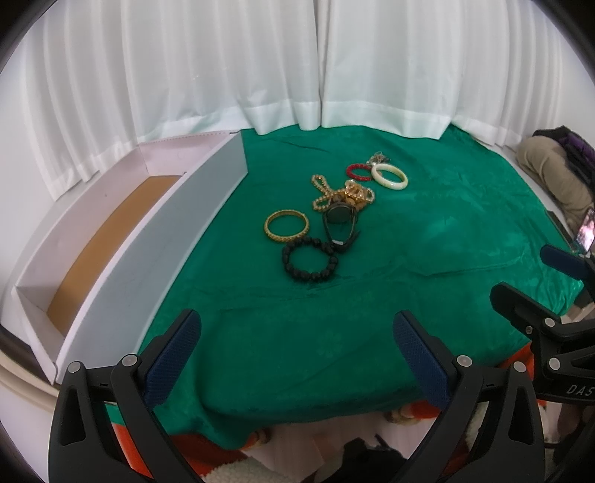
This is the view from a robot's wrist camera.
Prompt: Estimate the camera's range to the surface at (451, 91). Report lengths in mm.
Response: 473 millimetres

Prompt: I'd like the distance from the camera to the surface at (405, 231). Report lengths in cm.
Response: 31.6 centimetres

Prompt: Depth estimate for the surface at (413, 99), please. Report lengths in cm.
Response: 50.3 centimetres

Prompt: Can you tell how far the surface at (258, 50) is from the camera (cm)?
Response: 44.9 centimetres

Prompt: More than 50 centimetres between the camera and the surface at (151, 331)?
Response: nope

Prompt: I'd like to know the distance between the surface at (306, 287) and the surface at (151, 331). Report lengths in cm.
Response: 19.7 centimetres

